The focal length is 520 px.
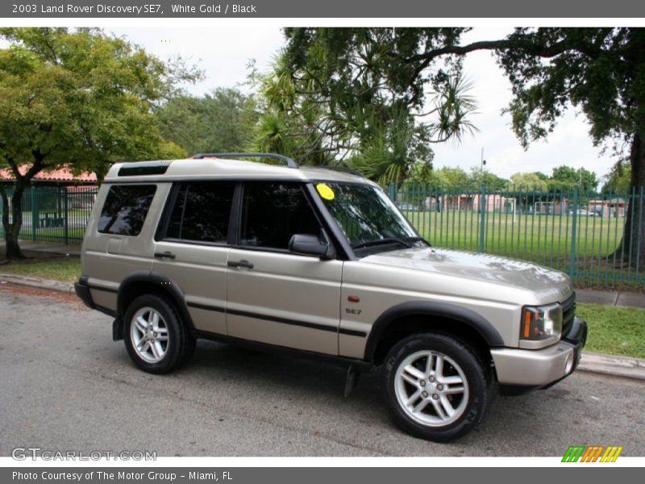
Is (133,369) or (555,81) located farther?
(555,81)

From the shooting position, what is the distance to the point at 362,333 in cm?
398

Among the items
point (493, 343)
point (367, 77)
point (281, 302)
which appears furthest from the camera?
point (367, 77)

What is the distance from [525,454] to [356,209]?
91.5 inches

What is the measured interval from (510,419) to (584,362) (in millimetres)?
1937

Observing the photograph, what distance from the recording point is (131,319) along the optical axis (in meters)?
5.34

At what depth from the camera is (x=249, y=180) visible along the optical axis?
4.69 meters

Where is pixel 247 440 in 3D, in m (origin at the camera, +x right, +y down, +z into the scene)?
(-0.55, 1.44, 3.82)

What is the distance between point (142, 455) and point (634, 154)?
42.9 ft

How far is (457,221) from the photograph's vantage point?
460 inches

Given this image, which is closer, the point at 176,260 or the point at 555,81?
the point at 176,260

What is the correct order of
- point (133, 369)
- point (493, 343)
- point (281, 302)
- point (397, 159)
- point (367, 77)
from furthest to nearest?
point (367, 77) → point (397, 159) → point (133, 369) → point (281, 302) → point (493, 343)

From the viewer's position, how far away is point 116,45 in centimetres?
1372

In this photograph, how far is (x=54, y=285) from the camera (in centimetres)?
1040

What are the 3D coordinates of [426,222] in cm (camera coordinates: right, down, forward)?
(232, -44, 1176)

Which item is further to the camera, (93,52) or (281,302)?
(93,52)

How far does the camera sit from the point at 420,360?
12.9 ft

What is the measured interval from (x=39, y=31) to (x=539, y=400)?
42.6 ft

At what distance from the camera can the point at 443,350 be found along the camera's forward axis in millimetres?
3725

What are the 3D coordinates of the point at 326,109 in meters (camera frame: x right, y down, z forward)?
(0.10, -3.02, 11.95)

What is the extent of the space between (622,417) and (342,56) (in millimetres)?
9395

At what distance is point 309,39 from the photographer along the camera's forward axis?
1179 centimetres

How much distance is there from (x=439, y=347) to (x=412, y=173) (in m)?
7.26
